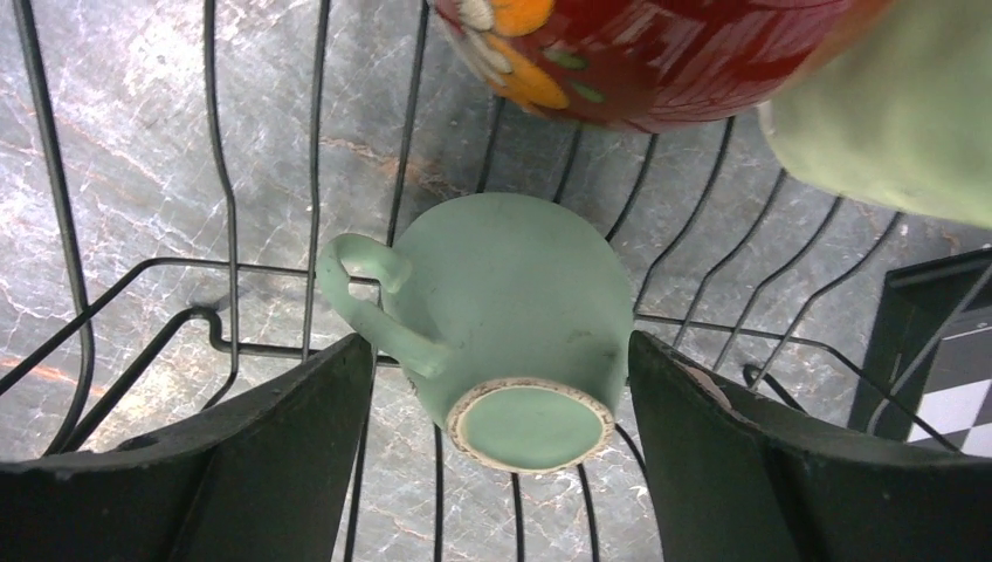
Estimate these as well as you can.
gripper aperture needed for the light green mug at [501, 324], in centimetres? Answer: Something like 8.4 centimetres.
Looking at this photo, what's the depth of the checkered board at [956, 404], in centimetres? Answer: Close to 25.6 centimetres.
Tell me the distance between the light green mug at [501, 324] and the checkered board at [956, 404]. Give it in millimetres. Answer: I get 269 millimetres.
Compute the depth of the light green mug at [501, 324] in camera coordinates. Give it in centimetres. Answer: 13.0 centimetres or so.
